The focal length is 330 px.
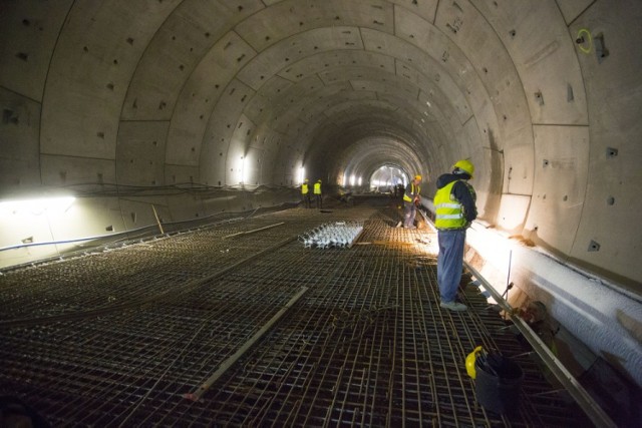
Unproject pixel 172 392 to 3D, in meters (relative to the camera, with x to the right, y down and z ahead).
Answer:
(-1.08, 1.30, 2.39)

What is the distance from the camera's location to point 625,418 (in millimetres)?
2748

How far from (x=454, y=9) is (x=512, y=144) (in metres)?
2.67

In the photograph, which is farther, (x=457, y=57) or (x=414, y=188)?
(x=414, y=188)

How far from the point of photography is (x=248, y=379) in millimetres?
2531

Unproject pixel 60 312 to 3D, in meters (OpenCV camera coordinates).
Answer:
(-3.00, 1.13, 3.80)

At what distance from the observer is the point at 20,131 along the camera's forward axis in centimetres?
600

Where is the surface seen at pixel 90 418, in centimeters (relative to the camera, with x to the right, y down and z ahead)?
(-149, 133, 214)

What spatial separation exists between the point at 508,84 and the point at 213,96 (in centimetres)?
792

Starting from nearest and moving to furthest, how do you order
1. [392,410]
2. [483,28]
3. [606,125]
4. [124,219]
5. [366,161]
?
[392,410] < [606,125] < [483,28] < [124,219] < [366,161]

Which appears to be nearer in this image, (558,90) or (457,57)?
(558,90)

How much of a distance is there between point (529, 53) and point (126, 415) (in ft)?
20.3

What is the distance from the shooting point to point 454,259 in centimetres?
390

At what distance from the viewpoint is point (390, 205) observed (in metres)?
19.8

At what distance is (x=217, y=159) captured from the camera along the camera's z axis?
11789 millimetres

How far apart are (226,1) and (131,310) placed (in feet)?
22.1

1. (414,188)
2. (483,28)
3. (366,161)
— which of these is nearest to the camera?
(483,28)

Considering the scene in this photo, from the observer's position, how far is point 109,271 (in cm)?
552

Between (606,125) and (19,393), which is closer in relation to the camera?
(19,393)

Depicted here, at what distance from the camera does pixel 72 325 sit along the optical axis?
3461 millimetres

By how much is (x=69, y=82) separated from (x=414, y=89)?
9905mm

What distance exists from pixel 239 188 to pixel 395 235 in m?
7.21

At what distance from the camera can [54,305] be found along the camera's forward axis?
402 centimetres
